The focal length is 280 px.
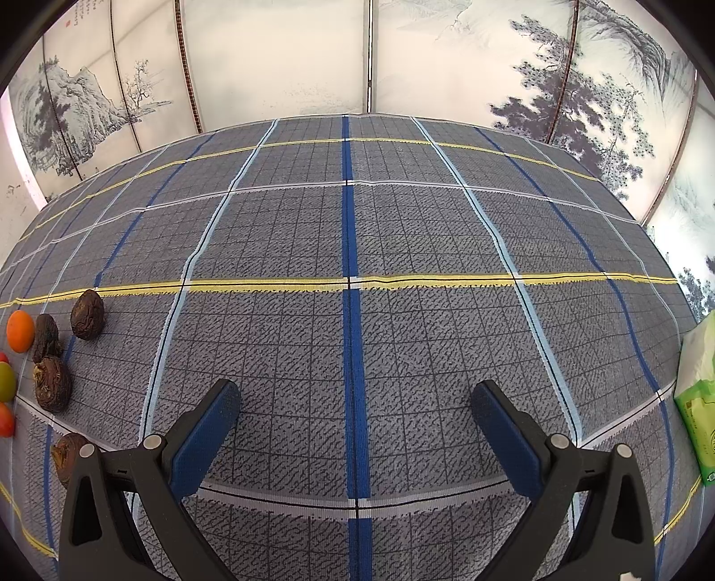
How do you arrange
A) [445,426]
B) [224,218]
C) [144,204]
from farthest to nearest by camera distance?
[144,204] > [224,218] > [445,426]

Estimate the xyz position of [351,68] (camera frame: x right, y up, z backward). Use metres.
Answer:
(-0.009, 0.583, -0.496)

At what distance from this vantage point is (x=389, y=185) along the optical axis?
21.0cm

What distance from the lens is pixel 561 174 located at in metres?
0.272

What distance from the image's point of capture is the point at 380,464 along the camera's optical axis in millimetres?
94

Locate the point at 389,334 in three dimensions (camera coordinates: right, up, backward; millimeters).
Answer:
(16, -14, -130)

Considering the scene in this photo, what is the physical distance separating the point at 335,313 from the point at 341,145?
220 millimetres

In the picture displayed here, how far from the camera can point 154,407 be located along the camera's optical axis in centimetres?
10.3

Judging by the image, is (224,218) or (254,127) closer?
(224,218)

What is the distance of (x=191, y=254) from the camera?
16.4 cm

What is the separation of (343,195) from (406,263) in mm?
83

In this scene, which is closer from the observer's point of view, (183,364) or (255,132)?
(183,364)

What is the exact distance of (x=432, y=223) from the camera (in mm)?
181

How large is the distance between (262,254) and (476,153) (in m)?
0.274

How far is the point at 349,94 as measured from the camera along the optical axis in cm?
56.0

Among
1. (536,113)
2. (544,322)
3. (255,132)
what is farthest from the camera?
(536,113)

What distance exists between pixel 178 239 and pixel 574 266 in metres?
0.305

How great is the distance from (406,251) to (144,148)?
1.195 m

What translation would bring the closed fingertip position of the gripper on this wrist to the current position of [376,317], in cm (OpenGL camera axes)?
(0.9, 3.0, -0.6)

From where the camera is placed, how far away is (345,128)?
302 mm

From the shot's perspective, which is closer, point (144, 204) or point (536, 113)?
point (144, 204)

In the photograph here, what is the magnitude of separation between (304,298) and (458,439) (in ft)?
0.332

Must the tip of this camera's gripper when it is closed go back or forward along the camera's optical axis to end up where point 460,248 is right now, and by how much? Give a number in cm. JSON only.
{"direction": "forward", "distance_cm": 3.7}

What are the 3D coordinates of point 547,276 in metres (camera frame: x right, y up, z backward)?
(0.130, 0.019, -0.154)

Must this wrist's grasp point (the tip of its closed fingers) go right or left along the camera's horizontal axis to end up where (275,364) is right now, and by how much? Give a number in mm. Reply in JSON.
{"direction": "left", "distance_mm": 38}

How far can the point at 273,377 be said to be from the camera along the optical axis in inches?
4.58

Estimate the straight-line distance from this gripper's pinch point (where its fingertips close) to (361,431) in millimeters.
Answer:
30
